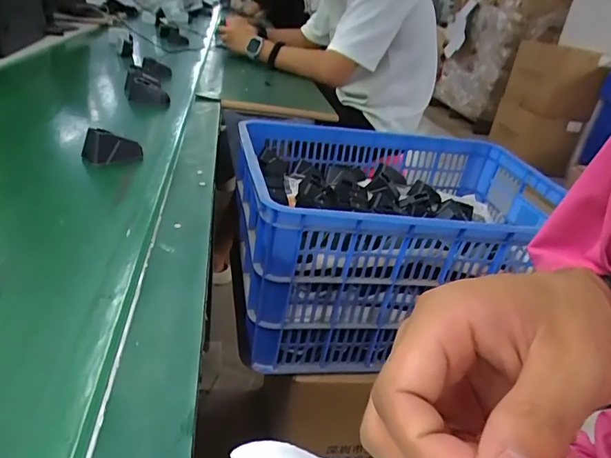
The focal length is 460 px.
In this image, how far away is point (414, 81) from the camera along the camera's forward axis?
141.1 centimetres

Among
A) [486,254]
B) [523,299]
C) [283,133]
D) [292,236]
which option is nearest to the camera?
[523,299]

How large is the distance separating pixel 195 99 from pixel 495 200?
0.67m

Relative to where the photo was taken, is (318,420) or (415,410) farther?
(318,420)

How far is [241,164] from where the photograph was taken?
93.7 centimetres

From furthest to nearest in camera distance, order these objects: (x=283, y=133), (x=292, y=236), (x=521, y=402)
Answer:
(x=283, y=133)
(x=292, y=236)
(x=521, y=402)

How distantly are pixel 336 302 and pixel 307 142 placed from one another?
1.232 feet

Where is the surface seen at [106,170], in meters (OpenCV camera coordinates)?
(-0.265, -0.078, 0.612)

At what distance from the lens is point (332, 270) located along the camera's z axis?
672mm

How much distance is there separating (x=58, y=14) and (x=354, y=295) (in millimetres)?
1876

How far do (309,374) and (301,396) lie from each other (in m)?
0.09

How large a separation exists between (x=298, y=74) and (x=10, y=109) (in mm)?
764

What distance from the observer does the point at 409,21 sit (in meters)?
1.29

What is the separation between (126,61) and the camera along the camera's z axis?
1.35 meters

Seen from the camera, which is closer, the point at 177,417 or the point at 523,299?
the point at 523,299

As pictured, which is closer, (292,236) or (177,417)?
(177,417)

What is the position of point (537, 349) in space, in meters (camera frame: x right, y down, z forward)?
(0.084, 0.043, 0.166)

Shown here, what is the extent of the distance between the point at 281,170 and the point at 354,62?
0.58 meters

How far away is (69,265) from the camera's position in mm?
1158

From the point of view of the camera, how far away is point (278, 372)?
2.426 feet

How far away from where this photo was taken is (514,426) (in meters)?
0.15

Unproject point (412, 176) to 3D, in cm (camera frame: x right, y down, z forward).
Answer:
(23.3, -11.3, 99.6)

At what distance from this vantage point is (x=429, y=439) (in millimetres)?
150
